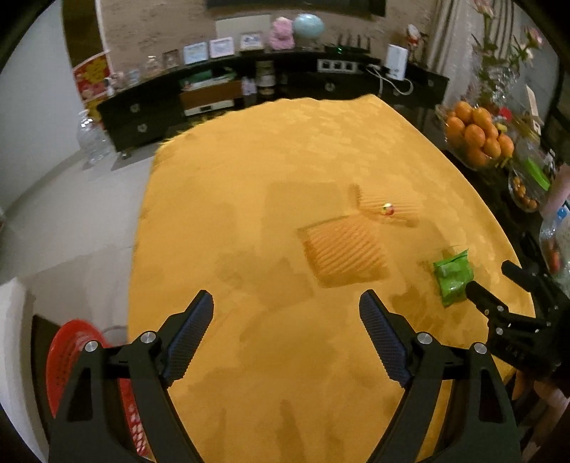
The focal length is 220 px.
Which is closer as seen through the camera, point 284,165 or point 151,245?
point 151,245

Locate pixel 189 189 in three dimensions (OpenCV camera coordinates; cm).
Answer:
(-14.0, -7.0, 29.7)

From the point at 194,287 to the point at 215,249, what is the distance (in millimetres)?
50

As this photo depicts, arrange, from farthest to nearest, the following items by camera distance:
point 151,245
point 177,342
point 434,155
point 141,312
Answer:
point 434,155
point 151,245
point 141,312
point 177,342

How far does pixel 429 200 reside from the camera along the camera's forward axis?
0.918 feet

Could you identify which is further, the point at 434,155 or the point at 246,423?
the point at 434,155

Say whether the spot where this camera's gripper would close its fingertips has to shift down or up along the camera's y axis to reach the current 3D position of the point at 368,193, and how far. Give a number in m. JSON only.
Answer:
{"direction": "up", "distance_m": 0.089}

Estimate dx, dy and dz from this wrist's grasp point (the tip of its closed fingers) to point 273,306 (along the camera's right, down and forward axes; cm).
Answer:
(-1.1, 3.0, 7.0)

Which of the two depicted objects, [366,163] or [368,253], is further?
[366,163]

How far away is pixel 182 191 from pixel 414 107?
160.4 cm

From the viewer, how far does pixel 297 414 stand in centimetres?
14.2

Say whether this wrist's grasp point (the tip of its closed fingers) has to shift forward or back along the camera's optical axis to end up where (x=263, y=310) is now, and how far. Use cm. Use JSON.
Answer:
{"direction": "forward", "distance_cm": 6.8}

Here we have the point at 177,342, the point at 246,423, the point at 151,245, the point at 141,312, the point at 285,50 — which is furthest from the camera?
the point at 285,50

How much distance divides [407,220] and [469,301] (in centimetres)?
13.6

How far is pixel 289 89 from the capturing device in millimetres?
1003

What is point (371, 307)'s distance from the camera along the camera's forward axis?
9.7 cm

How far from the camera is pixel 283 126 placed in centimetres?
39.6

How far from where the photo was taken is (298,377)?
16.2cm

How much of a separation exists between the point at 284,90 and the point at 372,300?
1.27 m

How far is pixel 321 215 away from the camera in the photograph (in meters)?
0.26

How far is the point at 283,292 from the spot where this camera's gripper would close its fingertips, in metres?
0.08

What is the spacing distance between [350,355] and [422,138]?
0.46 meters

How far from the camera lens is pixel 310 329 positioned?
0.19 meters

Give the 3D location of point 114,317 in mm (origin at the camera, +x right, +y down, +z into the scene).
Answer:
(-581, 273, 549)

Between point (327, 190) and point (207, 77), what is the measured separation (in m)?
1.18

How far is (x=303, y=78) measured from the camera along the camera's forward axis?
0.96 metres

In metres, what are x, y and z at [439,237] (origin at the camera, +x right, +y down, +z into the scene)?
(0.205, 0.000, 0.243)
